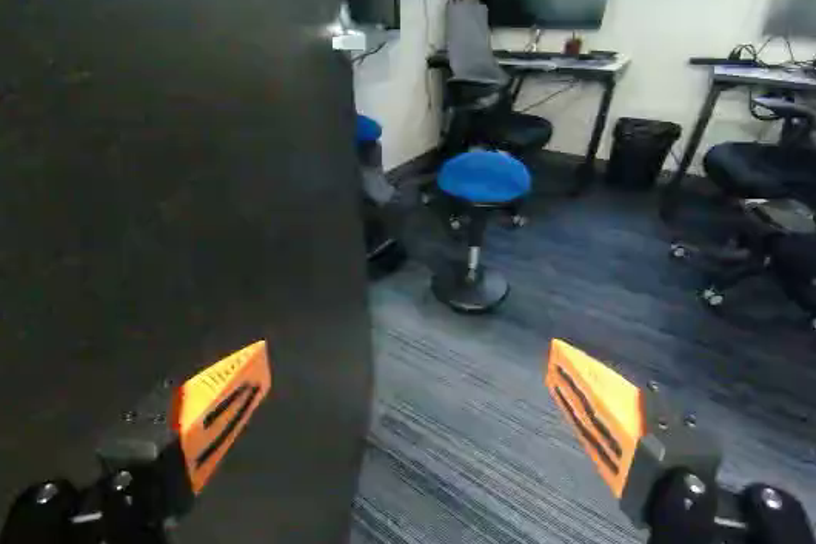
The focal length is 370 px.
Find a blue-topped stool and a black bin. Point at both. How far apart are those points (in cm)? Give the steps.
Blue-topped stool: at (478, 181), depth ≈ 125.4 cm
Black bin: at (642, 142), depth ≈ 231.6 cm
Difference across the image ≈ 135.7 cm
Depth difference = 231.6 − 125.4 = 106.2 cm
Total distance = √(difference across the image² + depth difference²) = √(135.7² + 106.2²) = 172.3 cm
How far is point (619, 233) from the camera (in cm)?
201.2
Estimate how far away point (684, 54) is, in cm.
219.4
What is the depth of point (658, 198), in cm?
235.4
